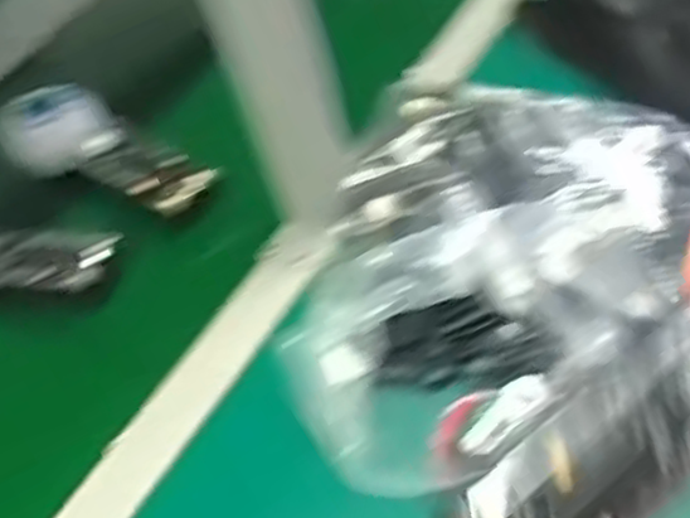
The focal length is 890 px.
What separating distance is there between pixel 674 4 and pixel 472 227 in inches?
11.42

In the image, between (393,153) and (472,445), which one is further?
(393,153)

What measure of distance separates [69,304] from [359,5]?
20.02 inches

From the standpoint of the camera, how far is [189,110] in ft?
2.897

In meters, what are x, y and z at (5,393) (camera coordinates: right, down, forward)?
(-0.208, 0.087, 0.614)

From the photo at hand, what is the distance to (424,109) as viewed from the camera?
0.679 metres

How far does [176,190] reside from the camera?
2.288 ft

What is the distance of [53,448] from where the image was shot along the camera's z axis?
618 mm

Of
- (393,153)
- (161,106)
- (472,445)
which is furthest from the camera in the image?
(161,106)

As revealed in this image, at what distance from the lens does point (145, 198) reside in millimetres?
688

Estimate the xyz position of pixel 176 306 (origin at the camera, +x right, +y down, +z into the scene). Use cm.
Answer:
(-11.4, 3.5, 66.6)

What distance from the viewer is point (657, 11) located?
0.656m

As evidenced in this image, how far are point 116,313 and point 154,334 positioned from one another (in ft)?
0.093

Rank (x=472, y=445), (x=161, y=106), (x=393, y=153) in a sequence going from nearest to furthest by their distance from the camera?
(x=472, y=445), (x=393, y=153), (x=161, y=106)

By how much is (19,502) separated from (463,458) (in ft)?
0.930

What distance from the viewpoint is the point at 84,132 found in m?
0.739

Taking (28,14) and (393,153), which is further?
(28,14)

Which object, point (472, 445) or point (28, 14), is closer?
point (472, 445)

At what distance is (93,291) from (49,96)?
0.190 meters

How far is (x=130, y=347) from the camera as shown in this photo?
0.651 meters

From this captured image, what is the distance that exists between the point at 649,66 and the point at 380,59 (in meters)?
0.408

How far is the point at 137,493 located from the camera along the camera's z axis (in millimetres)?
540

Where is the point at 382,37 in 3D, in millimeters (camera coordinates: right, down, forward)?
(46, -245, 1008)
